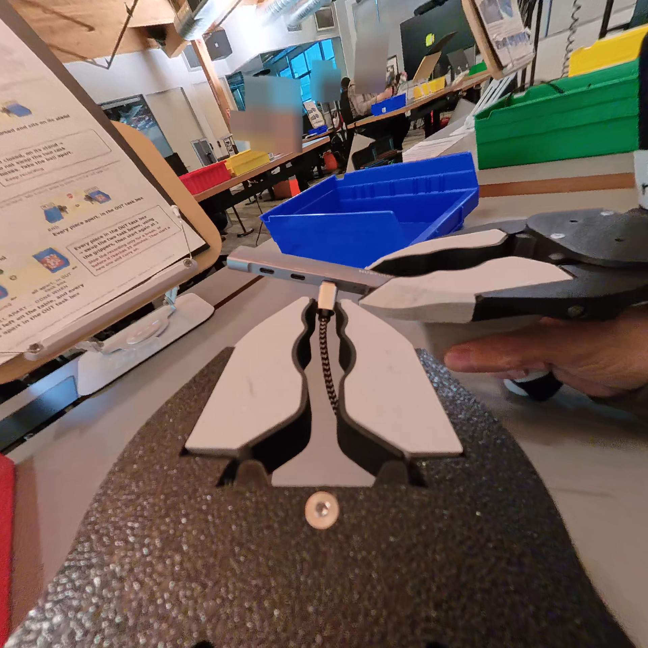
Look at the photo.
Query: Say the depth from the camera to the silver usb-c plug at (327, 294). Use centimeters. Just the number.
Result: 14.5
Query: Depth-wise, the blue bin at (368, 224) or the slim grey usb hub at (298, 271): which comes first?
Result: slim grey usb hub
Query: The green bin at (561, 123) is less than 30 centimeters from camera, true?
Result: No
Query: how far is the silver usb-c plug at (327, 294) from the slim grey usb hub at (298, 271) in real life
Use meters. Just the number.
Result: 0.023
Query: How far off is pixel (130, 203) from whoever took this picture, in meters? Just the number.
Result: 0.377
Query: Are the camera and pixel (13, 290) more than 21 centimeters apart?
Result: Yes
